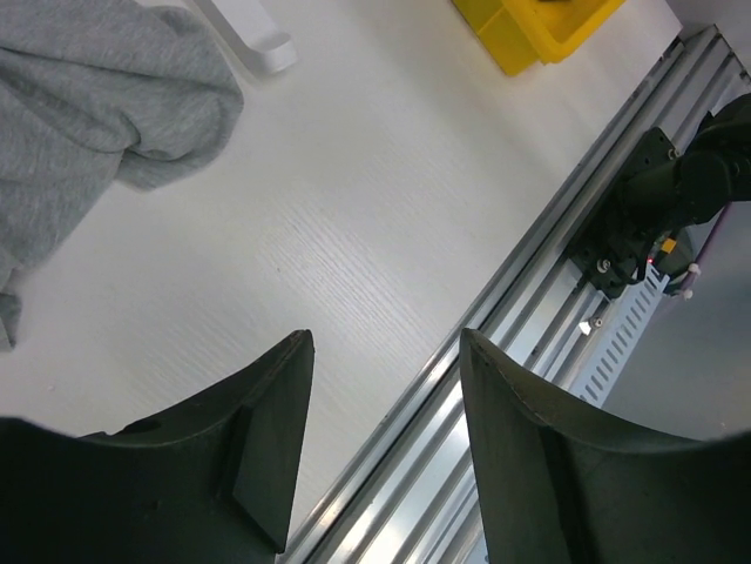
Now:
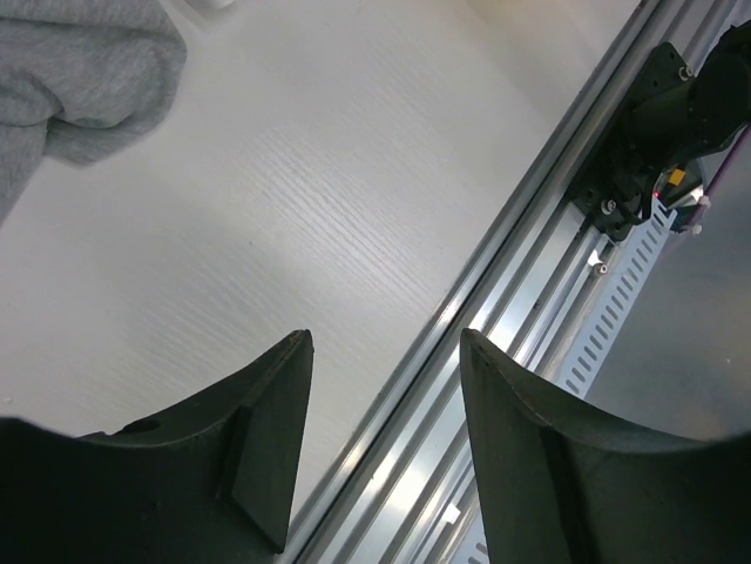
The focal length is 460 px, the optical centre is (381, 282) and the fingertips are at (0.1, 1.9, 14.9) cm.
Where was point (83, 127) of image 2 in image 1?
[150, 158]
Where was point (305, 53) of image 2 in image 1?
[340, 115]
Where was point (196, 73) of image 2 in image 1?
[247, 123]
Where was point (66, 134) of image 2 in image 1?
[135, 163]
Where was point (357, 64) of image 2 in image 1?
[384, 127]
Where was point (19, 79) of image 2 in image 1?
[111, 114]
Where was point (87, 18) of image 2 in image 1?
[169, 72]
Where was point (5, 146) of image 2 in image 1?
[87, 167]
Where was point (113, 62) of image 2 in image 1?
[184, 107]
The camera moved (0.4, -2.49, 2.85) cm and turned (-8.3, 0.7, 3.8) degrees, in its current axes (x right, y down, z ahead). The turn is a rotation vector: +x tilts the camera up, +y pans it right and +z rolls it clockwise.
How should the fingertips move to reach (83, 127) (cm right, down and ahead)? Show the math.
Same point in image 1: (150, 158)
Lens distortion: small
Corrected for the turn = (150, 158) rotated by (8.3, -0.7, -3.8) degrees = (121, 99)
Disparity in x = 121 - 83 = 38 px
Pixels from centre = 121 - 381 = -260 px
Depth = (focal length * move right - pixels from centre * move ahead) / disparity = (460 * 0.4 - (-260) * 2.85) / 38 = (184 - (-741)) / 38 = 925 / 38 = 24.3 cm
Right of the camera ~ -16.0 cm
Down from the camera ~ -8.3 cm
From the fingertips = (right, down, depth) - fingertips = (-16.0, -8.3, 24.3) - (0.1, 1.9, 14.9) = (-16.1, -10.2, 9.4) cm
Would closing now pinch that exact spot? no
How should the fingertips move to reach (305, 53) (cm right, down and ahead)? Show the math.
Same point in image 1: (340, 115)
Lens distortion: small, but the point shifts too little to triangulate reliably
Depth by eye ~ 29.5 cm
Right of the camera = (x - centre x) * depth / focal length = (305 - 381) * 29.5 / 460 = -4.9 cm
Down from the camera = (y - centre y) * depth / focal length = (53 - 282) * 29.5 / 460 = -14.7 cm
From the fingertips = (right, down, depth) - fingertips = (-4.9, -14.7, 29.5) - (0.1, 1.9, 14.9) = (-5.0, -16.6, 14.6) cm
Would closing now pinch that exact spot? no
